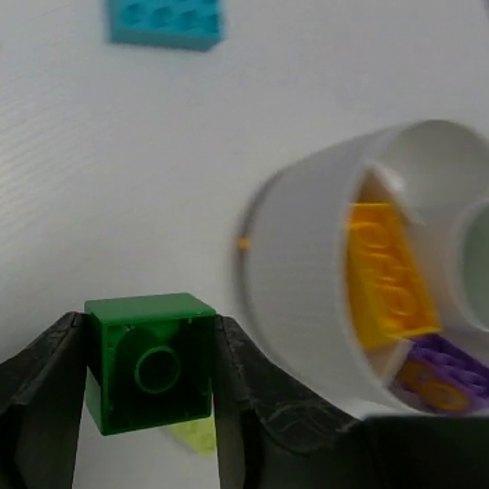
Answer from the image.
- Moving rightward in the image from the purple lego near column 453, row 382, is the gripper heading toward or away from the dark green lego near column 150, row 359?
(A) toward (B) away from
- B
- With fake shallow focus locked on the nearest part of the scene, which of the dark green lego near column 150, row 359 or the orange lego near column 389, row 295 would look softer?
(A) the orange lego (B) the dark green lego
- A
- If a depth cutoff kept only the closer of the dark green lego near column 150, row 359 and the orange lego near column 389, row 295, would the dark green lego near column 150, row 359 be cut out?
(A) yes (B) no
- B
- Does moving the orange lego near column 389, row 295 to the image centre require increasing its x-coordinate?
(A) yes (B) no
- B
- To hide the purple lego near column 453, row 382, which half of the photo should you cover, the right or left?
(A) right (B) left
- A
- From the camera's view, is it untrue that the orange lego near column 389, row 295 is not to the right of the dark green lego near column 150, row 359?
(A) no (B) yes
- B
